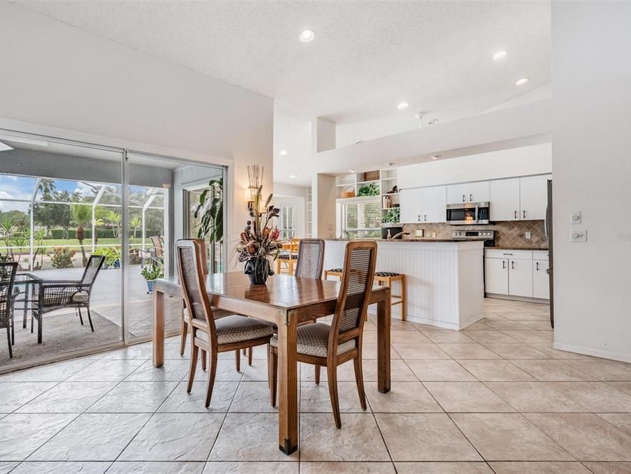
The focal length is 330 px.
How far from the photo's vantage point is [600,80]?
9.75 ft

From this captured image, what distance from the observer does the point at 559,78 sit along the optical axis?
10.4 feet

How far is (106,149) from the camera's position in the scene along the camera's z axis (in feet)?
10.5

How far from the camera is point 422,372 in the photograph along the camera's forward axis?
8.77 ft

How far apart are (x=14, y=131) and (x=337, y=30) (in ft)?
10.1

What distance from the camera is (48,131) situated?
281cm

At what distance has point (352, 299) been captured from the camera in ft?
6.42

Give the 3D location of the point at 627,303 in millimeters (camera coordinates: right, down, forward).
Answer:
(2637, 562, 2880)

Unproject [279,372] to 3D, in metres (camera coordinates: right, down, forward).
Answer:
(-0.19, 0.71, 1.71)

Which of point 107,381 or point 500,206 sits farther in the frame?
point 500,206

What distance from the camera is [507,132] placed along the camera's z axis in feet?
12.3

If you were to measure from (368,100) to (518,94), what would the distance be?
7.56 ft

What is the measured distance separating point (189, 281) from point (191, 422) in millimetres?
876

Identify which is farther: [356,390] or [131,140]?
[131,140]

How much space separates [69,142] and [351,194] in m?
6.30

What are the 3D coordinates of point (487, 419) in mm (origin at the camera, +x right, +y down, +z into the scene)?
(1023, 1089, 1993)

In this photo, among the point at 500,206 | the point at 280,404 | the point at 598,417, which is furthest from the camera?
the point at 500,206

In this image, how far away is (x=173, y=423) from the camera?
189cm

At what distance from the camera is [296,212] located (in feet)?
38.2

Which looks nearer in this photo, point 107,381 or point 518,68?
point 107,381

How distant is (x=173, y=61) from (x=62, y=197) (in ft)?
6.32

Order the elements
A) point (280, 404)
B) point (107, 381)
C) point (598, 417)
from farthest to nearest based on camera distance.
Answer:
point (107, 381), point (598, 417), point (280, 404)

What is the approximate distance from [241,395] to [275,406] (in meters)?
0.30
